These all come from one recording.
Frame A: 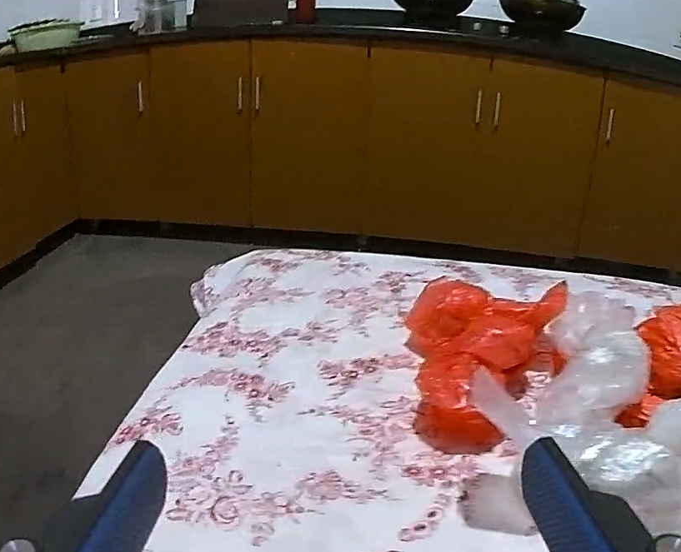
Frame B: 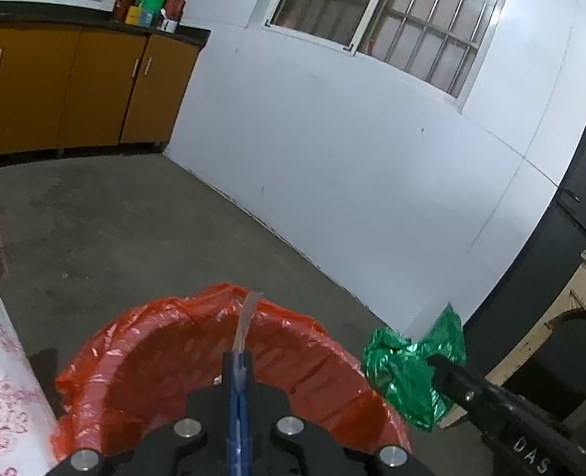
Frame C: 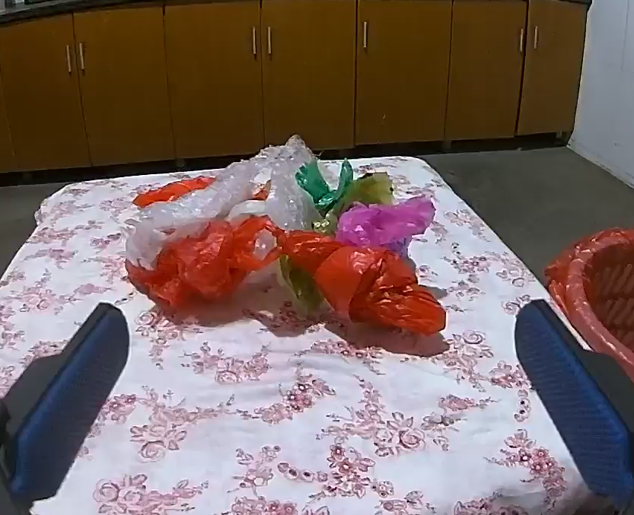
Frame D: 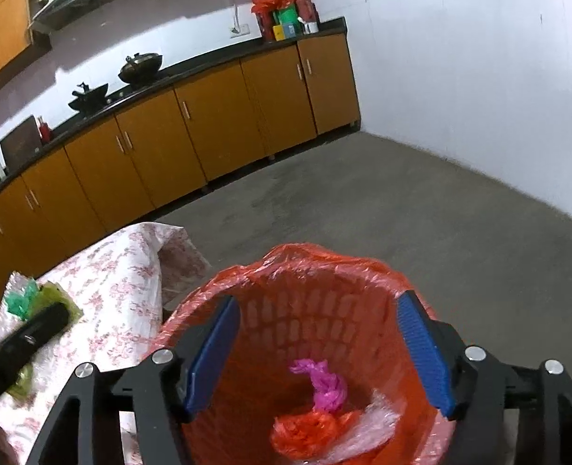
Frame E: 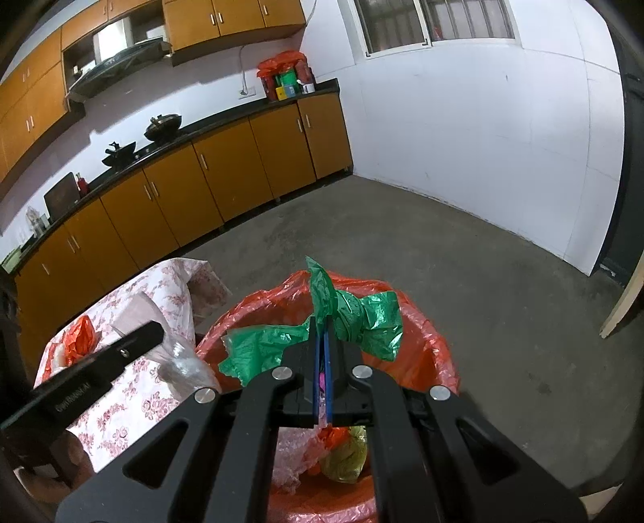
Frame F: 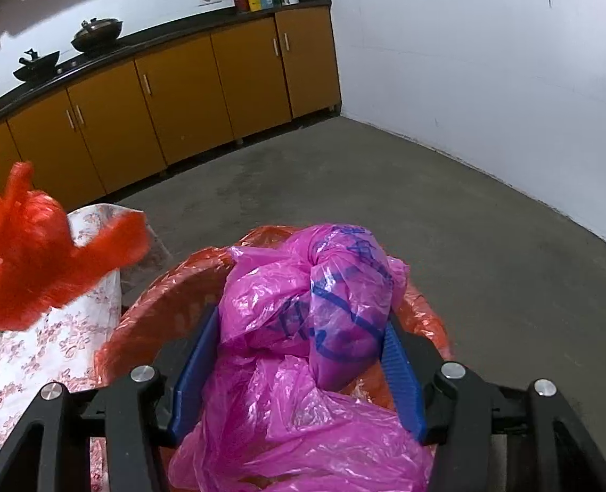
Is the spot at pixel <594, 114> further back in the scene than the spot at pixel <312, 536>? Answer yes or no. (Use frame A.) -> Yes
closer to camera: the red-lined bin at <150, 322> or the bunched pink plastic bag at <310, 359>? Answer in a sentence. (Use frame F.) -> The bunched pink plastic bag is closest.
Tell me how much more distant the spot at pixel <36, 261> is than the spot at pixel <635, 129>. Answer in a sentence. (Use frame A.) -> Depth difference is 0.24m.
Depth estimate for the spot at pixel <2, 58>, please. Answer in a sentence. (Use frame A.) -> I'd estimate 1.28m.
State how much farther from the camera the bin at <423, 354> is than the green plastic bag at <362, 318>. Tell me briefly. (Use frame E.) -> Around 0.08m, I think.
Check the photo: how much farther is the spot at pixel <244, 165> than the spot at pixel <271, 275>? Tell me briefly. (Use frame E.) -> 0.36m farther.
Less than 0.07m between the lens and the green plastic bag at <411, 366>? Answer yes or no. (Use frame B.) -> No
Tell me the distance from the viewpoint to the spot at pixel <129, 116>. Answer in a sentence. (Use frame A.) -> It's about 1.65m away.
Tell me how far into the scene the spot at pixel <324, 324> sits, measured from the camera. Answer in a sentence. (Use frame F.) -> The camera is 0.10m from the spot at pixel <324, 324>.
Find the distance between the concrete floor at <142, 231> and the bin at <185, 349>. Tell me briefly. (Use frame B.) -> Somewhere around 1.05m.
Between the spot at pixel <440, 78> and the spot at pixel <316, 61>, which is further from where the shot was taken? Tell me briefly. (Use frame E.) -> The spot at pixel <316, 61>, I'd say.
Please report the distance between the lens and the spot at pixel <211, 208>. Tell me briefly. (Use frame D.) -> 1.64m or so.
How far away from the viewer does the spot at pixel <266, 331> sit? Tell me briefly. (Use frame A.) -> About 0.35m.
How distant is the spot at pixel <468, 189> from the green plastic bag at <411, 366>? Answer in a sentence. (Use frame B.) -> They're about 1.19m apart.
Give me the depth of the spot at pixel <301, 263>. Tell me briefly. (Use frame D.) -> About 0.31m from the camera.
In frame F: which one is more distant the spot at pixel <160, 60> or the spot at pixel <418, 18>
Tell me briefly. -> Probably the spot at pixel <160, 60>.
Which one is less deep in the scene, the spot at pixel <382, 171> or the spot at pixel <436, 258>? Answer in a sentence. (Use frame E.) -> The spot at pixel <436, 258> is in front.
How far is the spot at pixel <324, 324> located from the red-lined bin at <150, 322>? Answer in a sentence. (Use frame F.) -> The distance is about 0.24m.
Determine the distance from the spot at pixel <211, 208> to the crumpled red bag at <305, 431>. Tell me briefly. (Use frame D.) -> Approximately 1.46m.
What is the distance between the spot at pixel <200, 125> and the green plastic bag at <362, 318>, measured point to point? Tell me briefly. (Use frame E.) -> Best guess: 2.20m.
